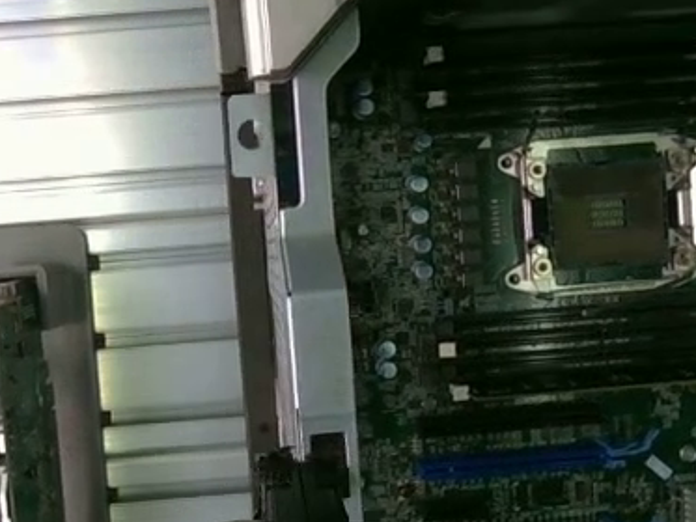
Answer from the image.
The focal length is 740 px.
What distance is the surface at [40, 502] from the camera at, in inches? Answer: 12.0 inches.
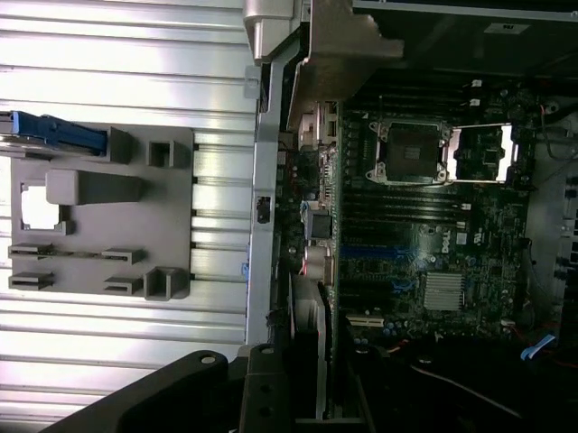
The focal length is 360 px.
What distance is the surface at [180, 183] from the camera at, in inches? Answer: 16.7 inches.
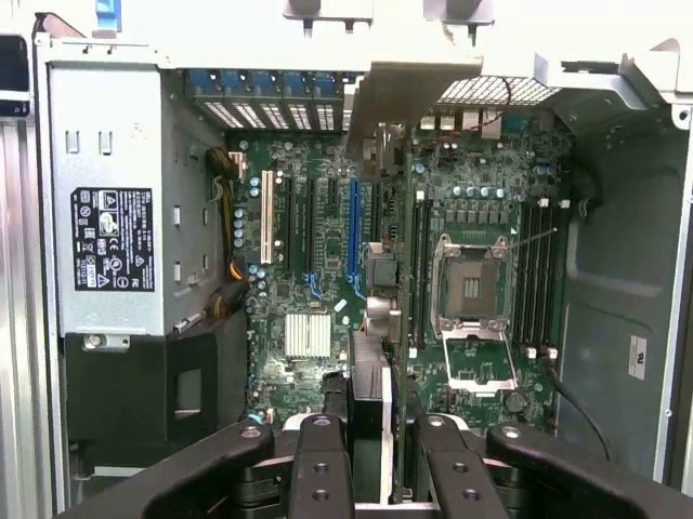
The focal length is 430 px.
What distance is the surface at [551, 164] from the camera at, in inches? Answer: 15.9 inches.
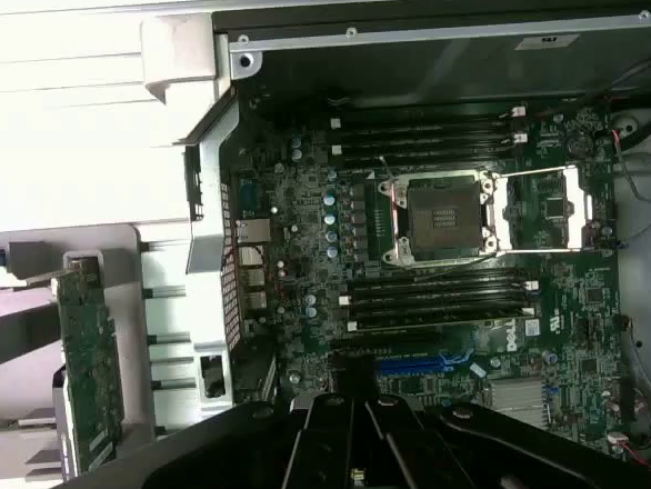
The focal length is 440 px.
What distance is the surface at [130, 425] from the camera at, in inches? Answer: 14.4 inches.
